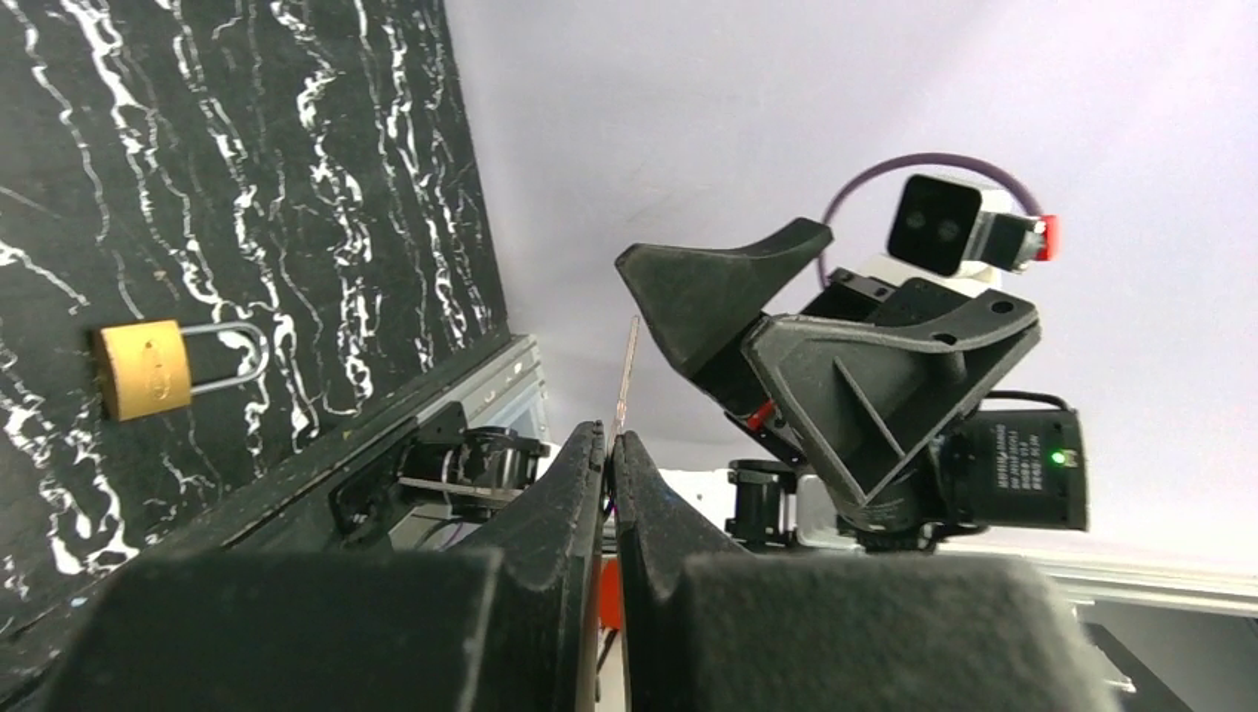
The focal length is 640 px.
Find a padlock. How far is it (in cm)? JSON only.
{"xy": [141, 352], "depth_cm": 39.1}
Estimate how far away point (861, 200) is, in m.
0.665
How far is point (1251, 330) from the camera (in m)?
0.584
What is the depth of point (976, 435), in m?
0.299
